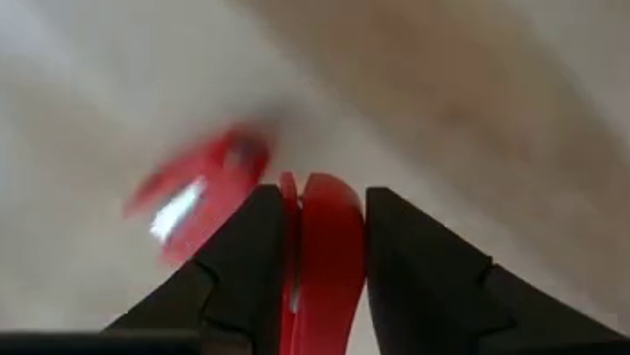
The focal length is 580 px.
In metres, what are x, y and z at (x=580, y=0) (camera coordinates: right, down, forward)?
(0.055, -0.037, 0.121)

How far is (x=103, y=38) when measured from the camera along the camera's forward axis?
0.145m

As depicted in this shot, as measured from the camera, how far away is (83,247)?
0.186 metres

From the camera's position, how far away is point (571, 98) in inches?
5.21

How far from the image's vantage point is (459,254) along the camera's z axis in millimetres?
80

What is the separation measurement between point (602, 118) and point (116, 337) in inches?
4.93

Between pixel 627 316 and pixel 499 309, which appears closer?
pixel 499 309

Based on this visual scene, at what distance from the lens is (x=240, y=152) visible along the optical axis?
0.147 metres

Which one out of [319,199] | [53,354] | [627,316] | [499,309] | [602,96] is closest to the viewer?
[53,354]

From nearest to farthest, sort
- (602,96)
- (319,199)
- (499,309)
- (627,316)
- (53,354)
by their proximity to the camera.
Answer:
(53,354) → (499,309) → (319,199) → (602,96) → (627,316)

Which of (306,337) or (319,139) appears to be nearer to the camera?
(306,337)

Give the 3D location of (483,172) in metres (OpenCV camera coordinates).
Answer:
(0.041, -0.002, 0.146)

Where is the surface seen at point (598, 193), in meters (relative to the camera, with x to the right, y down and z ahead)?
(0.067, 0.004, 0.144)

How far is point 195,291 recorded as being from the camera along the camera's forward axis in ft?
0.223

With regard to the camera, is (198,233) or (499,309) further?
(198,233)

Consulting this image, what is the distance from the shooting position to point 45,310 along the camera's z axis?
20.6cm

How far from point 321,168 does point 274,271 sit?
0.079 metres

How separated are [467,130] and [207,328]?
97 mm

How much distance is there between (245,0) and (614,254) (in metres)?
0.110

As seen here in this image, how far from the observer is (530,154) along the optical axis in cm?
14.1

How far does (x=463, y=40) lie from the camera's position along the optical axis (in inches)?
5.09

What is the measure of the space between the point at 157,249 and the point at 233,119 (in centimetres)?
5.5

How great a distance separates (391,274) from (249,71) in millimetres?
76
